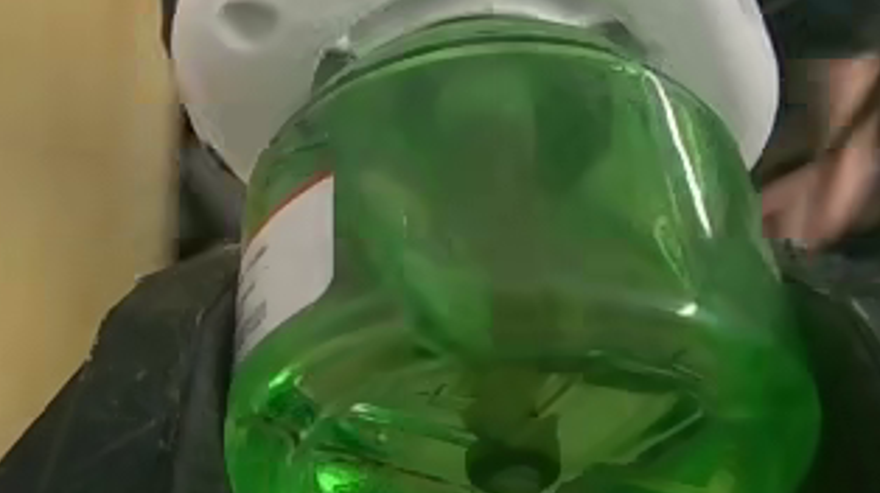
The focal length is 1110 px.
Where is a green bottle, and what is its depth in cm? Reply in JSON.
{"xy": [525, 382], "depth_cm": 6.9}
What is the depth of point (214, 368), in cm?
7.6
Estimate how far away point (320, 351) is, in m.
0.07
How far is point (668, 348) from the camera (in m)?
0.07
